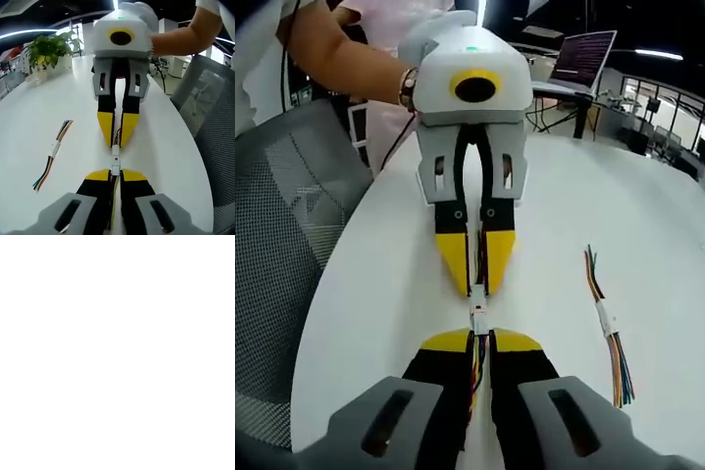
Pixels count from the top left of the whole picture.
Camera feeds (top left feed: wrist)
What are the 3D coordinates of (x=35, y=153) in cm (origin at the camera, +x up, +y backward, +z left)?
(-6.7, -14.5, 15.8)

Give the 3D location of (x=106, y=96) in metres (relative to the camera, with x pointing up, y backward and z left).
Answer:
(0.028, -0.134, 0.014)

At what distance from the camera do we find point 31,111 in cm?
25.8

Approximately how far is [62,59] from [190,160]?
2.363ft

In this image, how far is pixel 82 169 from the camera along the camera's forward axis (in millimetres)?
131

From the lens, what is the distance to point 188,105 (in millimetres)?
251

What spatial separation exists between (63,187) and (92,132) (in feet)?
0.369

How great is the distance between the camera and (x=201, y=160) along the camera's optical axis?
0.128 m

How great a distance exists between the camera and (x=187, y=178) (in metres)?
0.109

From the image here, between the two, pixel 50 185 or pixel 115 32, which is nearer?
pixel 115 32

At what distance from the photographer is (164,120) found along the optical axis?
8.24 inches

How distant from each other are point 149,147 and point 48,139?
0.192 metres

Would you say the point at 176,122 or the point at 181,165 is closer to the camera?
the point at 181,165

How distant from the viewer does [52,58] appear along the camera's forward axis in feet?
1.406

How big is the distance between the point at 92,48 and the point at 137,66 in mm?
67

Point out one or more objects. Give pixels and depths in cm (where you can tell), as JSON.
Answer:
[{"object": "socket", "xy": [116, 150], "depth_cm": 13.5}, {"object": "white table", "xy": [15, 147]}, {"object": "mesh chair", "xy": [226, 142]}, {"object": "spare cable", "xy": [53, 153]}]

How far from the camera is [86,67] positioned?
2.064 ft

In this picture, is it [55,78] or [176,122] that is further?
[55,78]
